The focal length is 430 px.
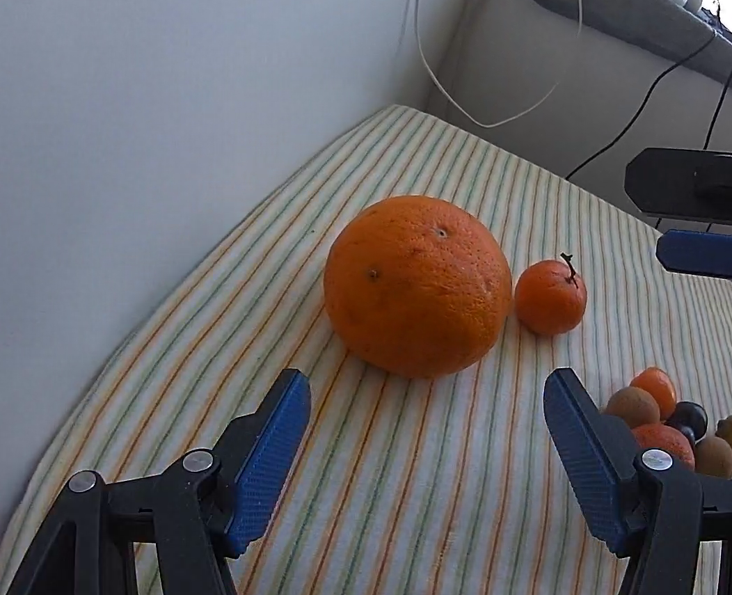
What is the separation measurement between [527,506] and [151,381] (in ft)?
0.483

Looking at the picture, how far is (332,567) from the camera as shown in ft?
0.380

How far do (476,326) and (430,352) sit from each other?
0.018 meters

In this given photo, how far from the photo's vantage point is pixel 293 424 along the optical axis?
0.355ft

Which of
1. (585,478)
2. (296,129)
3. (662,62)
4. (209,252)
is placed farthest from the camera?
(662,62)

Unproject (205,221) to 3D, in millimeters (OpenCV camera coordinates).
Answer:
(-71, -32, 177)

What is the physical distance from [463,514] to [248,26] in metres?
0.190

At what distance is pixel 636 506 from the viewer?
2.42 inches

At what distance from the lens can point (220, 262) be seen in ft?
0.614

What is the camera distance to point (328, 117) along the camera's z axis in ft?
0.790

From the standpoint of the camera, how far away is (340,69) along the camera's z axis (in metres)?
0.219

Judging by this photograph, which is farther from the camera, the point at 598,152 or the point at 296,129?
the point at 598,152

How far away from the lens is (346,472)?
0.457ft

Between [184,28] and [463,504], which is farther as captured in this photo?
[463,504]

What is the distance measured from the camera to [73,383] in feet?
0.422

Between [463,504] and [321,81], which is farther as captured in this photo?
[321,81]

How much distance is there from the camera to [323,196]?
0.230 m

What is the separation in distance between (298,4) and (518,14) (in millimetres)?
346

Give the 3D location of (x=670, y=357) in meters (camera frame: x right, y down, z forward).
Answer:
(0.185, 0.041, 0.214)

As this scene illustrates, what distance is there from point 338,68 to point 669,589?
0.253 meters

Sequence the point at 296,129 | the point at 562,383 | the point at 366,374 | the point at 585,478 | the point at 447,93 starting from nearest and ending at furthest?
the point at 585,478 → the point at 562,383 → the point at 366,374 → the point at 296,129 → the point at 447,93

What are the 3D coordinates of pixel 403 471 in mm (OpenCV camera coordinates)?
(12, 62, 143)

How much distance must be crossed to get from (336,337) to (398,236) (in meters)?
0.053
